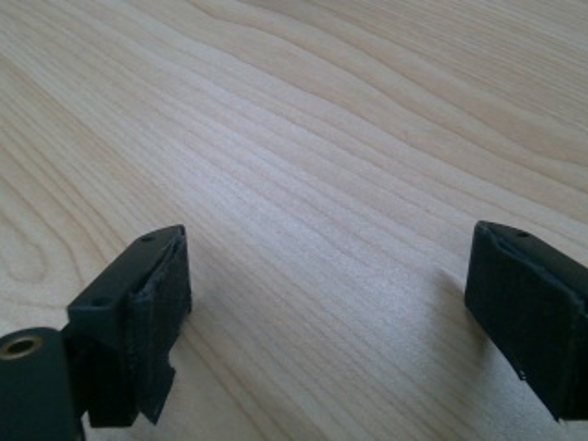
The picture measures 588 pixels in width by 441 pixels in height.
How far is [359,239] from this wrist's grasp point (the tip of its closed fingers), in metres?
0.010

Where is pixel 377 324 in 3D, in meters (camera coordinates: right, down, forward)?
(0.022, 0.027, 0.105)

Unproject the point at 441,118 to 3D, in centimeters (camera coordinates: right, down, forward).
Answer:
(5.1, -3.5, 13.7)

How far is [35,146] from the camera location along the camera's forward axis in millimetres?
134

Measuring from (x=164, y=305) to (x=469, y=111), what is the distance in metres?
0.120

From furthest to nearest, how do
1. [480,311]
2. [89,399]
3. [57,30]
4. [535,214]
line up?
[57,30], [535,214], [480,311], [89,399]

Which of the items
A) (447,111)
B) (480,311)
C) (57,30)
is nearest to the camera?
(480,311)

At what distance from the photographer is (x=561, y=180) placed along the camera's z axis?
0.124 metres

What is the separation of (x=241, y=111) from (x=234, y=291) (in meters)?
0.065

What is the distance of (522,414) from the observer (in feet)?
0.311

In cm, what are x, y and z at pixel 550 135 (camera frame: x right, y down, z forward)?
(8.6, -2.9, 13.3)

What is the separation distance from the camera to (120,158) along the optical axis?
5.15 inches

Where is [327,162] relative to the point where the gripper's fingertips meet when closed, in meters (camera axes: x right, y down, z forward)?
(0.002, -0.025, 0.017)

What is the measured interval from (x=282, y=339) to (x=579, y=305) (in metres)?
0.066

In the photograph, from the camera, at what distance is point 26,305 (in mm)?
109

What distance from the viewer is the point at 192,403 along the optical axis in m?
0.097

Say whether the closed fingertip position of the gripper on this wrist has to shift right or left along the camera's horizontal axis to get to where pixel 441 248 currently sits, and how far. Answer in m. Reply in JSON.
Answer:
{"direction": "right", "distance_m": 0.033}

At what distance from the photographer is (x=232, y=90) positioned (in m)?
0.145

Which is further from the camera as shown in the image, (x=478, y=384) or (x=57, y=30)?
(x=57, y=30)

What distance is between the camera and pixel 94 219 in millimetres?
120

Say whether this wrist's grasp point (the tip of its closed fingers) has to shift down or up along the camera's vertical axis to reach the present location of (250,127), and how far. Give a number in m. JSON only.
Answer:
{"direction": "up", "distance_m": 0.038}

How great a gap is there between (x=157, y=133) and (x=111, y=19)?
0.069 m

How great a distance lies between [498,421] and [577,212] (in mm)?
67

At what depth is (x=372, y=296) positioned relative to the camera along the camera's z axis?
0.108 m

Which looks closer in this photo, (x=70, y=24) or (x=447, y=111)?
(x=447, y=111)

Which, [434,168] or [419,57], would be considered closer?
[434,168]

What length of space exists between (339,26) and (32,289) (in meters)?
0.144
